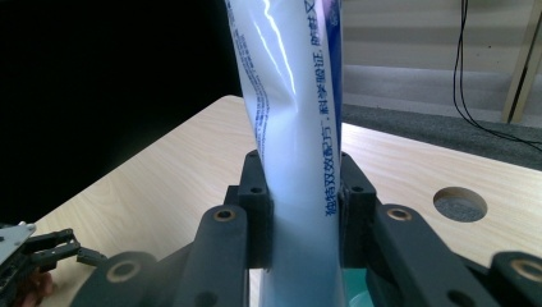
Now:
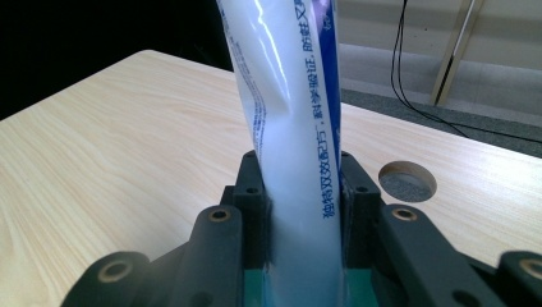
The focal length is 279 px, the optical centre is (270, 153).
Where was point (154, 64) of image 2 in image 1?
[235, 108]
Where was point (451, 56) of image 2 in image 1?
[523, 71]
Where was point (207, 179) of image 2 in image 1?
hidden
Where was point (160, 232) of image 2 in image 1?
hidden
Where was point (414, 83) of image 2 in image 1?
[482, 101]
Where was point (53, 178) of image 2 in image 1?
[175, 200]
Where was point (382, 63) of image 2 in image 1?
[443, 82]
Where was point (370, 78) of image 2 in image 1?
[430, 99]
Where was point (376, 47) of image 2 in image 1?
[435, 69]
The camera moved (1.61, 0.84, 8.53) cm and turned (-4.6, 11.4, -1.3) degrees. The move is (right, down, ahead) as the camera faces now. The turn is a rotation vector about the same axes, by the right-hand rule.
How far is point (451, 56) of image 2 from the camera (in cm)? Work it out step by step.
Same point in image 1: (523, 71)
Lens distortion: small
With the camera's turn undone = (523, 71) rotated by (4.6, -11.4, 1.3) degrees = (442, 64)
Disparity in x = 442 - 451 = -9 px, too small to triangulate
Depth ≈ 115.9 cm
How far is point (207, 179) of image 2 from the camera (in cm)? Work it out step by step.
Same point in image 1: hidden, so can't triangulate
Depth ≈ 28.9 cm
